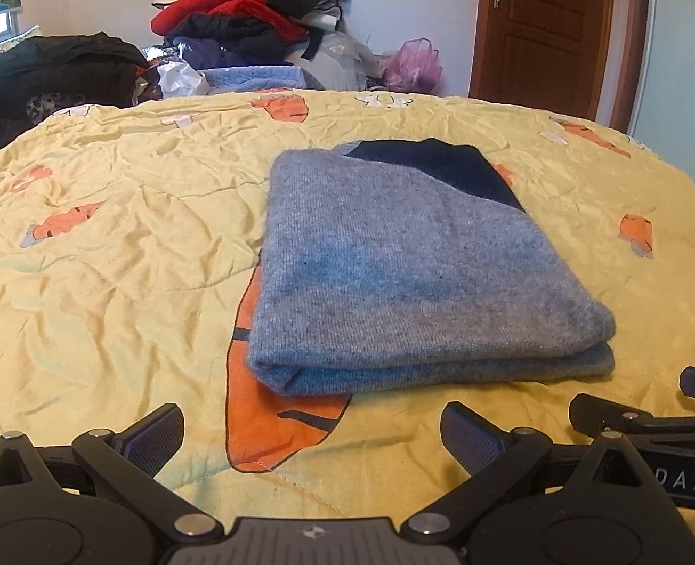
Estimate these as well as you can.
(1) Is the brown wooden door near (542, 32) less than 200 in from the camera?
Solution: yes
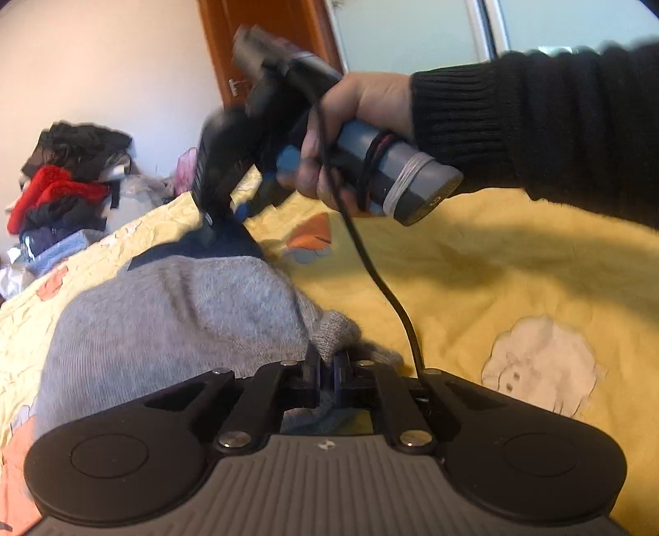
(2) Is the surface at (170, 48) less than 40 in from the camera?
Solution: no
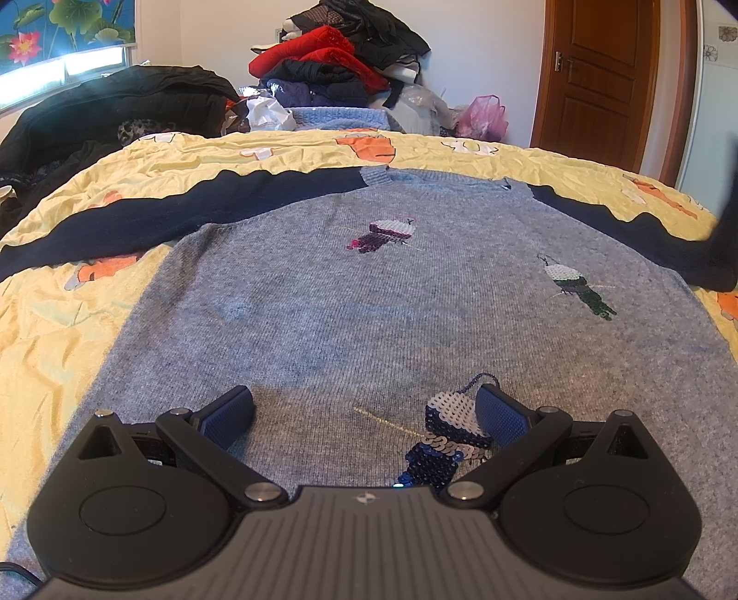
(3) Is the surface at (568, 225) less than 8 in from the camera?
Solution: no
